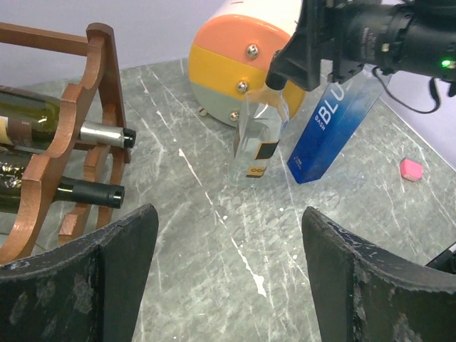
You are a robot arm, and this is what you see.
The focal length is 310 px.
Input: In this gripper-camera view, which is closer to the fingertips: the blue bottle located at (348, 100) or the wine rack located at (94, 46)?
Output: the wine rack
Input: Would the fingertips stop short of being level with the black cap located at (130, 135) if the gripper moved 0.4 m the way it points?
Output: nope
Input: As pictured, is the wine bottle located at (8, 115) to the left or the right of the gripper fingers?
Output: left
